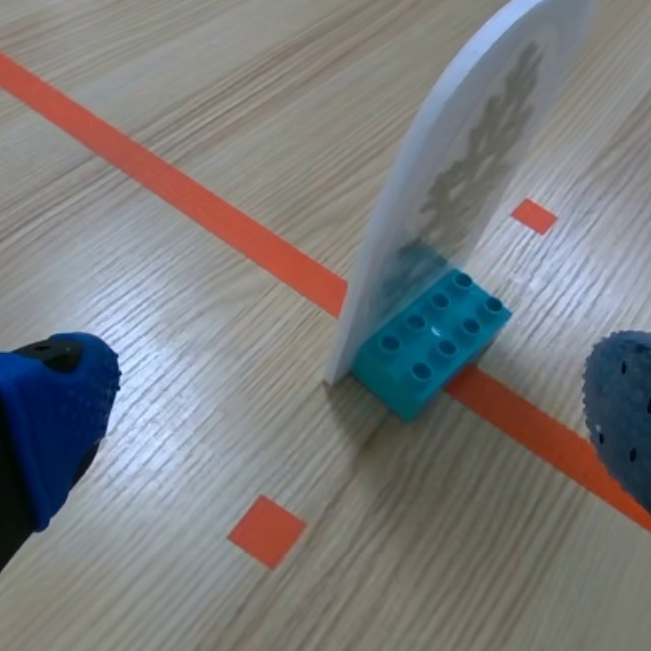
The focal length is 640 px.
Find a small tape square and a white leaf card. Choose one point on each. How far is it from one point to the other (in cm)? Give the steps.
Small tape square: pixel (266, 529), depth ≈ 22.0 cm
White leaf card: pixel (473, 178), depth ≈ 20.2 cm
Gap in the image plane ≈ 13.6 cm
Depth gap = 22.0 − 20.2 = 1.8 cm
Total distance = √(gap in the image plane² + depth gap²) = √(13.6² + 1.8²) = 13.7 cm
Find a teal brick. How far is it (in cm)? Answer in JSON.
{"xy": [433, 343], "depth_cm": 24.8}
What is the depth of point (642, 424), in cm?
9.8
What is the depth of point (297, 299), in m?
0.280
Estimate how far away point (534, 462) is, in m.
0.246
